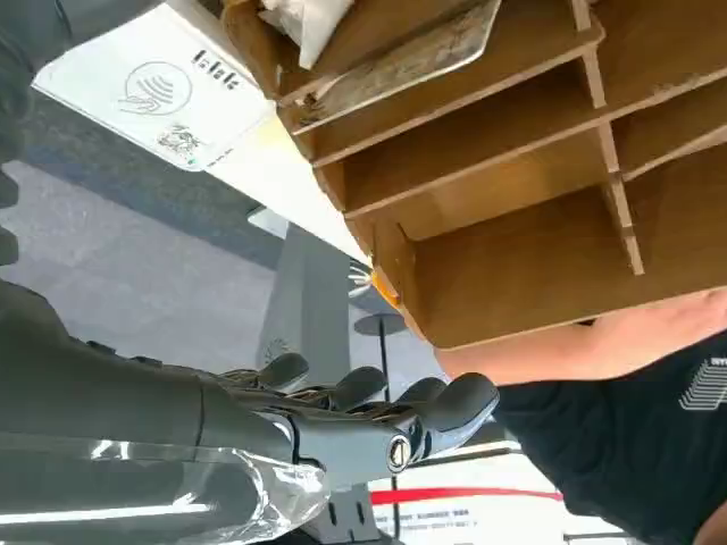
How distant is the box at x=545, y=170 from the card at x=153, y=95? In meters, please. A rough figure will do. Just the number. 0.2
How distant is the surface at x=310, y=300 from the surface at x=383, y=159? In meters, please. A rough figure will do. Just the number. 1.2
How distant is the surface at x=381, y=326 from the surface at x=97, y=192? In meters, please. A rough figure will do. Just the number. 1.7
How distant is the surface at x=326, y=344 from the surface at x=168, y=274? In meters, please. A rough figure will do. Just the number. 1.0
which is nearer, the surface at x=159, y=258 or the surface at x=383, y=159 surface at x=383, y=159
